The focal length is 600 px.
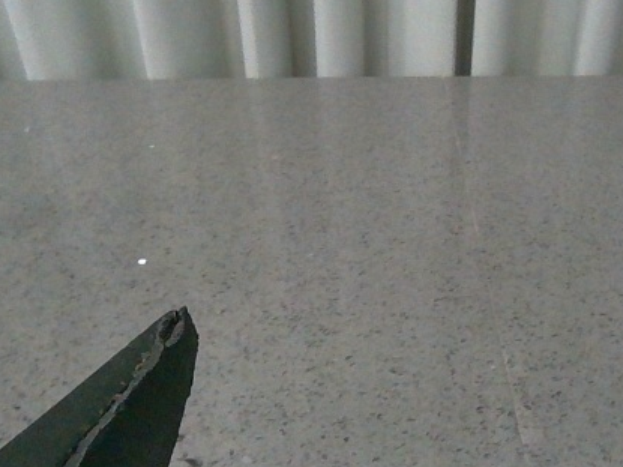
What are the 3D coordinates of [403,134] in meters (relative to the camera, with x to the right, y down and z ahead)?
(0.084, -0.091, 0.540)

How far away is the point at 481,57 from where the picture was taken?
0.665 metres

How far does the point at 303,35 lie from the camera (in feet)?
2.278

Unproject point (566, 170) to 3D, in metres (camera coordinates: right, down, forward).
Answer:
(0.207, -0.051, 0.465)

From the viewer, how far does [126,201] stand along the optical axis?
1.532ft

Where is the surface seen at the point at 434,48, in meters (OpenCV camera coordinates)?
(0.141, -0.213, 0.666)

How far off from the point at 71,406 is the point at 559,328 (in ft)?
0.969

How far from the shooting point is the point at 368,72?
0.708m

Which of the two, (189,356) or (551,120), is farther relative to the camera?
(551,120)

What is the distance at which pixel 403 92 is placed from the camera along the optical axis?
628mm

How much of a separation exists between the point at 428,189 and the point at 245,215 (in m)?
0.139

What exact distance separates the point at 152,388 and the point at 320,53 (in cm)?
64.3

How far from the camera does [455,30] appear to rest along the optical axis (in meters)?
0.651

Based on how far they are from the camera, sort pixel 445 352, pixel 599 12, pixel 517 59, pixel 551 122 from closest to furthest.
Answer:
1. pixel 445 352
2. pixel 551 122
3. pixel 599 12
4. pixel 517 59

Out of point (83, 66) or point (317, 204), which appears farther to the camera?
point (83, 66)

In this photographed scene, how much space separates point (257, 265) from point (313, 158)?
0.498 ft

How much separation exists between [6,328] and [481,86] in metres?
0.500

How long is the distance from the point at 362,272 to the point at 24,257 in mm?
223

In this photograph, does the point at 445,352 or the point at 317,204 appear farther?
the point at 317,204

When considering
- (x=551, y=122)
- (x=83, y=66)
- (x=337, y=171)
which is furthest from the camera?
(x=83, y=66)

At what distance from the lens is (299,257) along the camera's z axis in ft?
1.289

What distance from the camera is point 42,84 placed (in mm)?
703

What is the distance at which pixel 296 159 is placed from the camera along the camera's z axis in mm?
508
